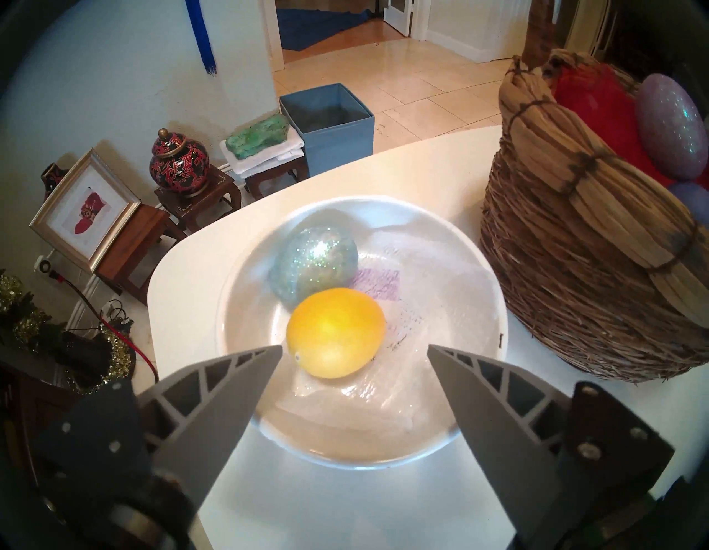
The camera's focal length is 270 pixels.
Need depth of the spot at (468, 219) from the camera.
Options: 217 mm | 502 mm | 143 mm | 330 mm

217 mm

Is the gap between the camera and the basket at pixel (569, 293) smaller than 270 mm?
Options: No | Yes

Yes

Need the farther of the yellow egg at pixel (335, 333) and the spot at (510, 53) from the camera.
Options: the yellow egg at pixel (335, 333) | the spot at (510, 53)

the spot at (510, 53)

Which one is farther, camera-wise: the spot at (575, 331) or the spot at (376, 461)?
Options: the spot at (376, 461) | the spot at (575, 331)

the spot at (575, 331)

